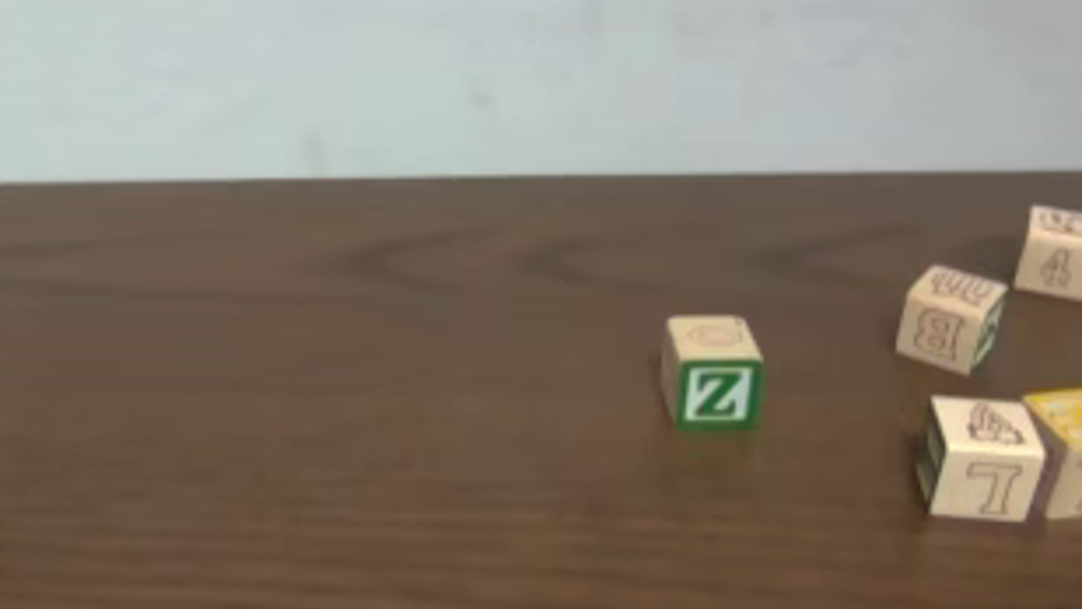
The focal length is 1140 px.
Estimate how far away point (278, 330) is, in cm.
47.5
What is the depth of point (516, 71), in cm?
57.9
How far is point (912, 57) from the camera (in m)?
0.577
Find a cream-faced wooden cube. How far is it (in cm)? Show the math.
Position in the image: (954, 306)
Endpoints: (936, 362), (965, 275)
Apparent span = √((965 − 936)² + (362 − 275)²) = 92 px
Real span ≈ 3.5 cm
Distance from the camera = focal length × real span / apparent span = 1140 × 3.5 / 92 = 43.4 cm
